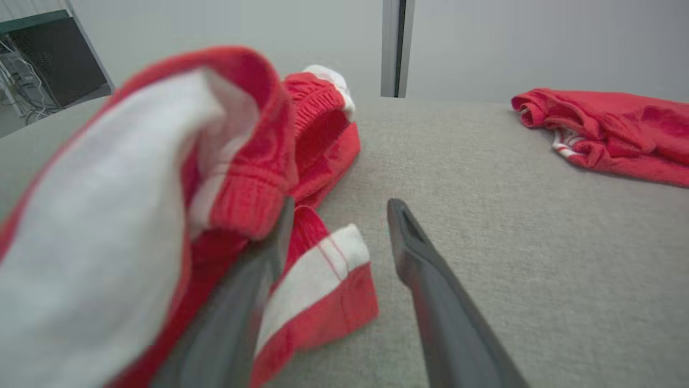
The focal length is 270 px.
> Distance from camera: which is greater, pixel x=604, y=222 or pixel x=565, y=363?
pixel x=604, y=222
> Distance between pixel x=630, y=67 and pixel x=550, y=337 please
660 millimeters
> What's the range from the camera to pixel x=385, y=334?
130 millimeters
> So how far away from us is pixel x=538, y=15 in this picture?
476 millimeters
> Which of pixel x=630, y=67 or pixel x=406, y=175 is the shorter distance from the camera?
pixel x=406, y=175
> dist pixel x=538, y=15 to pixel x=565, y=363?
611 millimeters
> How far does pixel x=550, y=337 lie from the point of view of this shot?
122 millimeters
